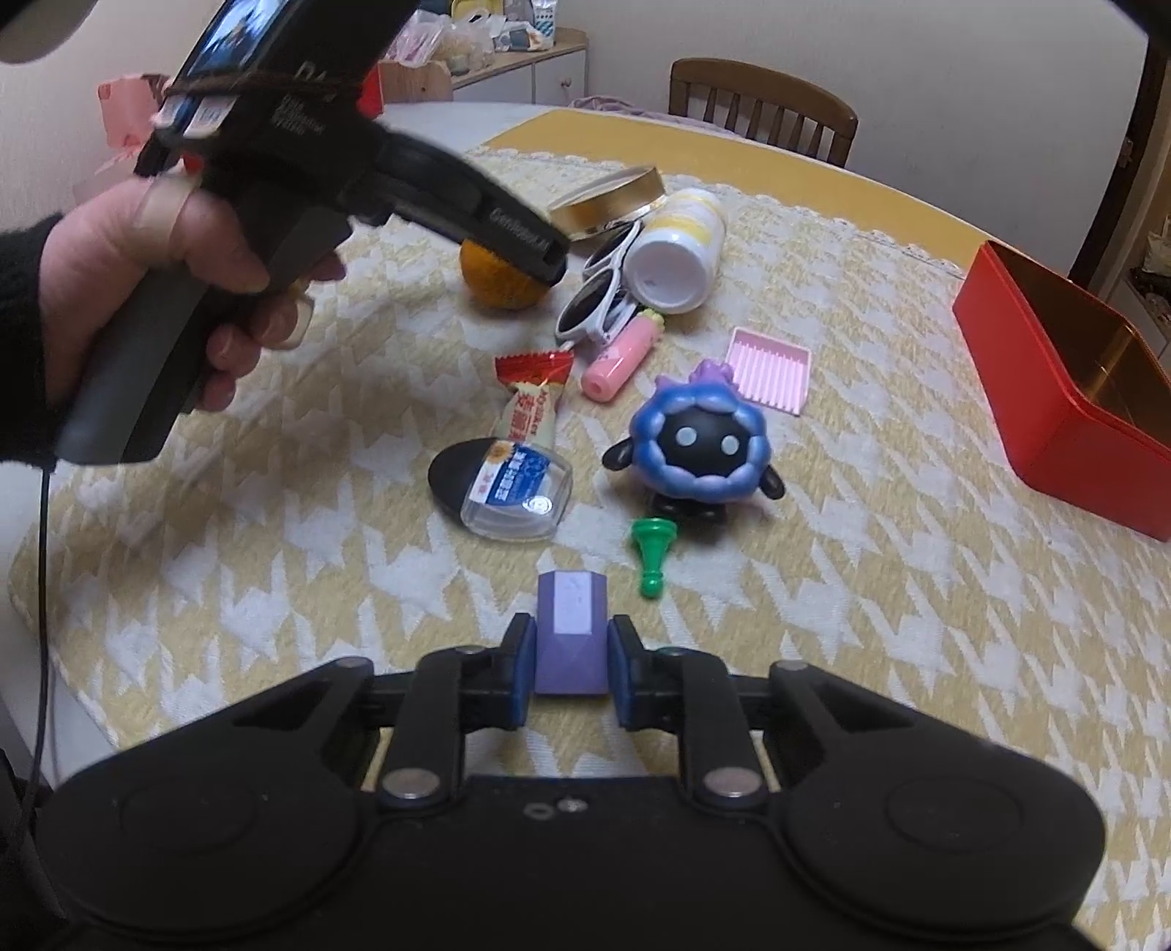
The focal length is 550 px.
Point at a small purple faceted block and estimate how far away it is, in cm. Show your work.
Location: (571, 599)
Edges: (571, 694), (572, 571)
Span in the image = √((572 − 571)² + (694 − 571)²) = 123 px
True span ≈ 3.3 cm
Distance from the camera = focal length × true span ÷ span in the image = 550 × 3.3 ÷ 123 = 14.8 cm
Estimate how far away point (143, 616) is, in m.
0.170
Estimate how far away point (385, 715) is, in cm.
8.7
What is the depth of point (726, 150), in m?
0.465
